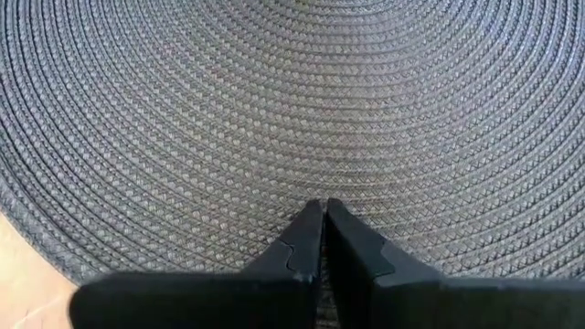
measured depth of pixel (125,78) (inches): 4.8
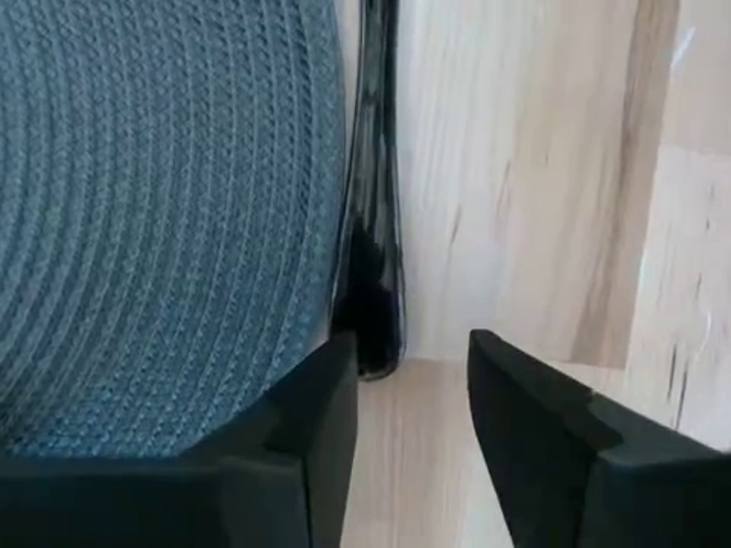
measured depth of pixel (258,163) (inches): 5.0
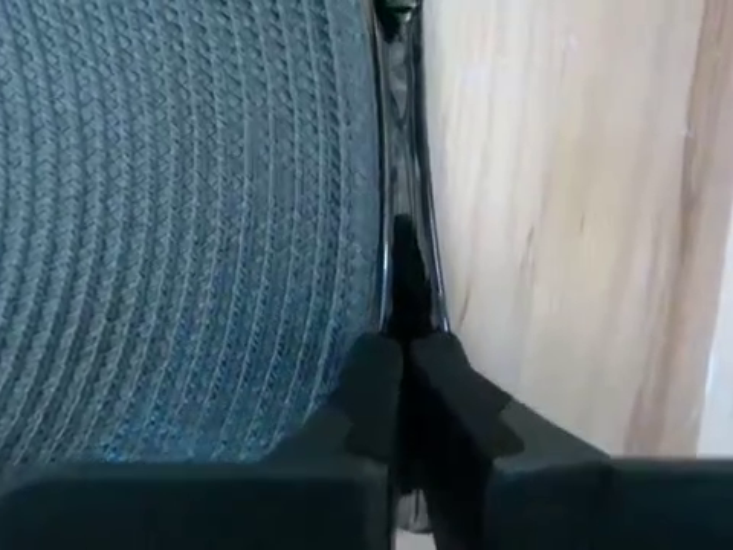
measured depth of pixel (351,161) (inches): 4.0
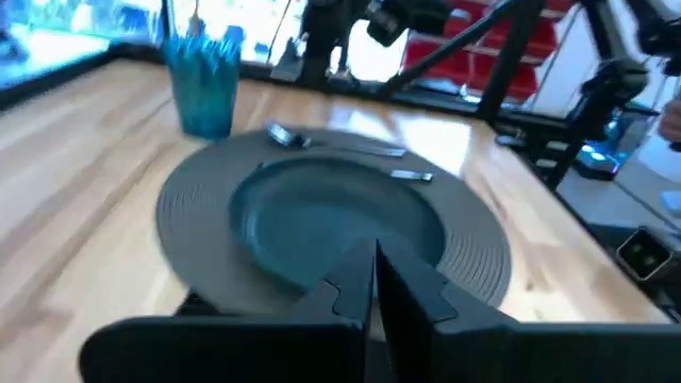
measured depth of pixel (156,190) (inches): 13.8
